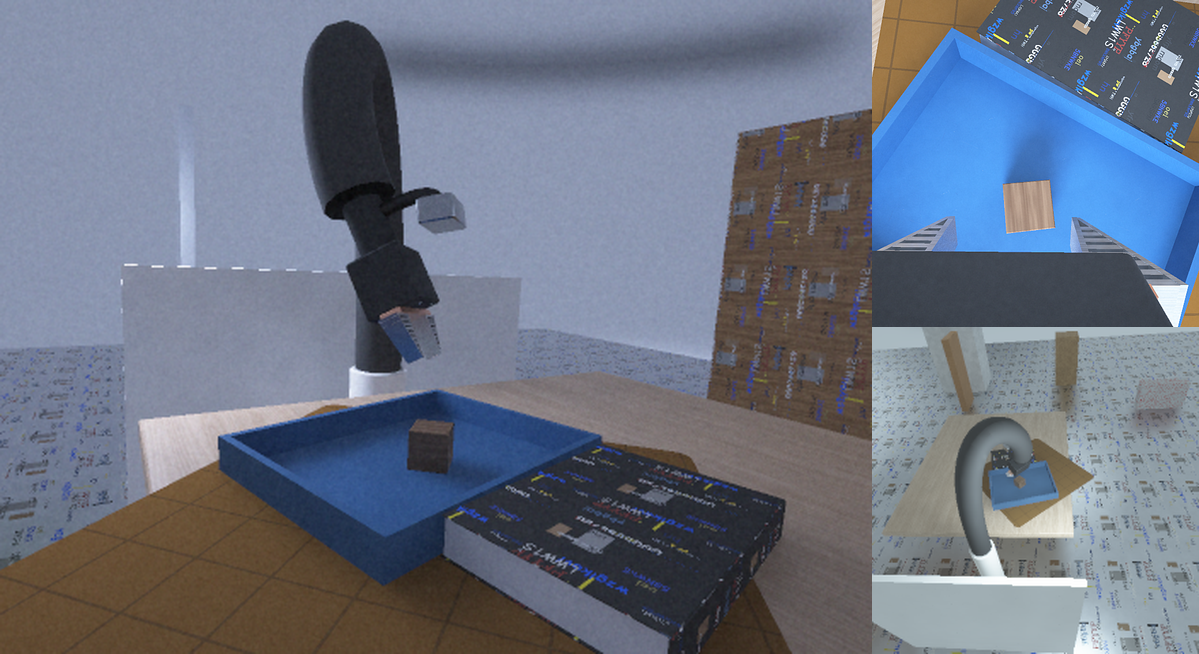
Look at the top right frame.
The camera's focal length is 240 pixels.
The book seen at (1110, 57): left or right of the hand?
Right.
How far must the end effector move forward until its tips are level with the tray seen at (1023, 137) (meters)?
0.12 meters.
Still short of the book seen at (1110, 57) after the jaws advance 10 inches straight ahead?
No.
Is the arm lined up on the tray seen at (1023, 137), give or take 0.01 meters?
No.
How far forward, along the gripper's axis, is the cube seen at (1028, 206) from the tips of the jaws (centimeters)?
6 centimeters.
